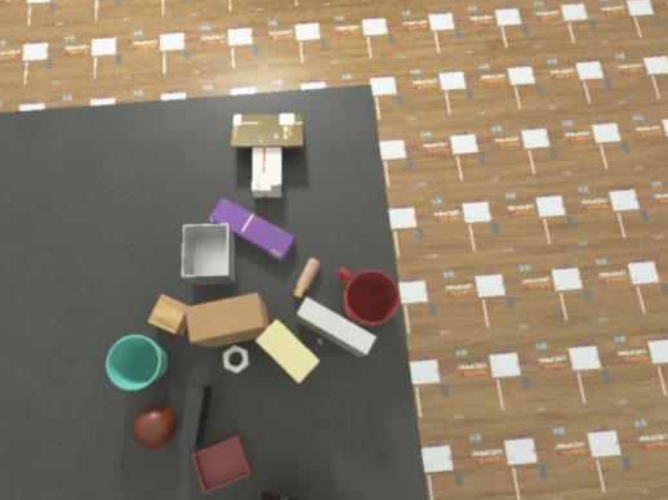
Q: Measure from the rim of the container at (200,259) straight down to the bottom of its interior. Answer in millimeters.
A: 73 millimetres
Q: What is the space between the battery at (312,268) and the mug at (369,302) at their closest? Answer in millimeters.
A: 37 millimetres
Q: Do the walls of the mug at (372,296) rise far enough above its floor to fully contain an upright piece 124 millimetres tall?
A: Nope
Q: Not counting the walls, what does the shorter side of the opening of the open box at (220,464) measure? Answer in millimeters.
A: 54 millimetres
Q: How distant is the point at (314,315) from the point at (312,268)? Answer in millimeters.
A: 114 millimetres
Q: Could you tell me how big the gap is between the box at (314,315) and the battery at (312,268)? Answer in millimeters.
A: 10 millimetres
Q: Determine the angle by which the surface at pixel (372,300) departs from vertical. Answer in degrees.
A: 90 degrees
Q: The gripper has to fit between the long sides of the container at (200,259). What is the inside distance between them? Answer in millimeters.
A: 69 millimetres
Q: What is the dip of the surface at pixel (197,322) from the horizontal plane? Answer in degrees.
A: 0 degrees
